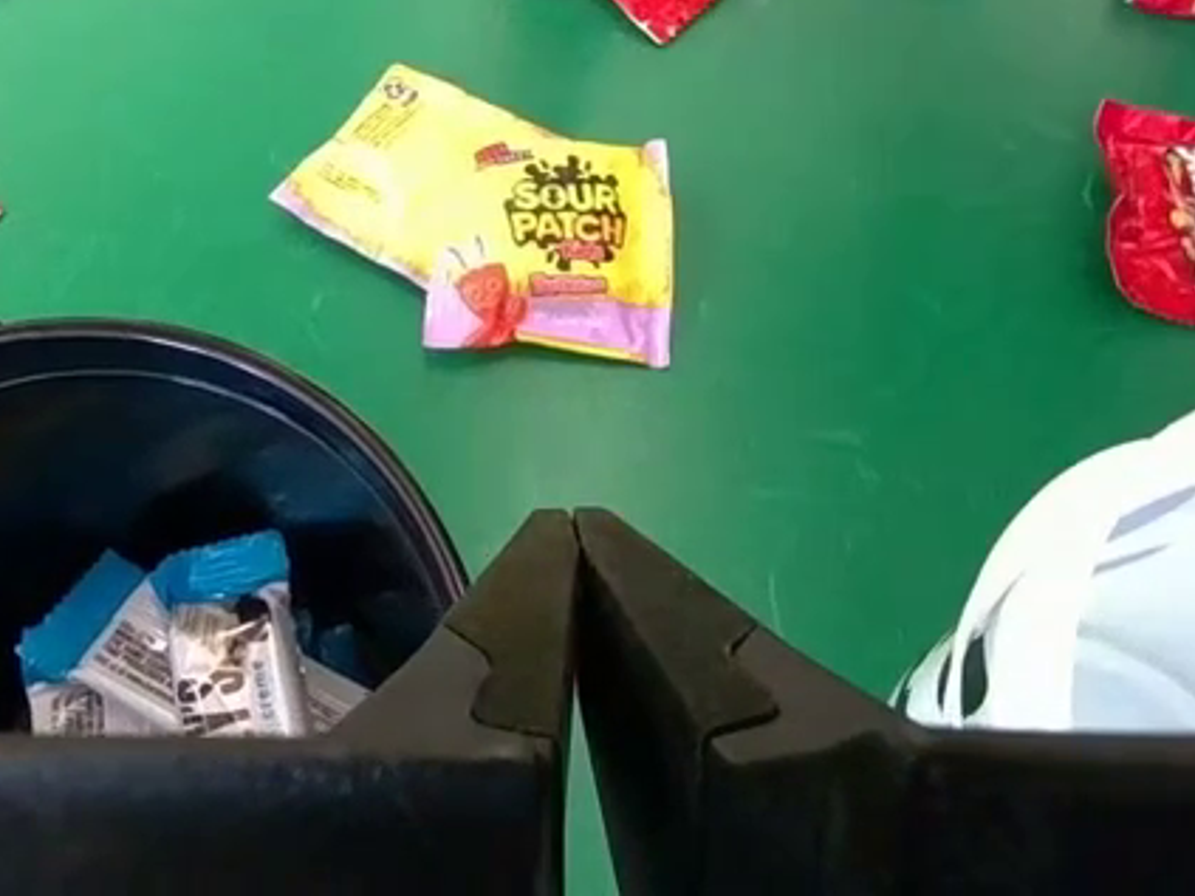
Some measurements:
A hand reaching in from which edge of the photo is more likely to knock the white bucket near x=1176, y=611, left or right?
right
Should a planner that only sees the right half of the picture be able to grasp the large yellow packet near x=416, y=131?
no
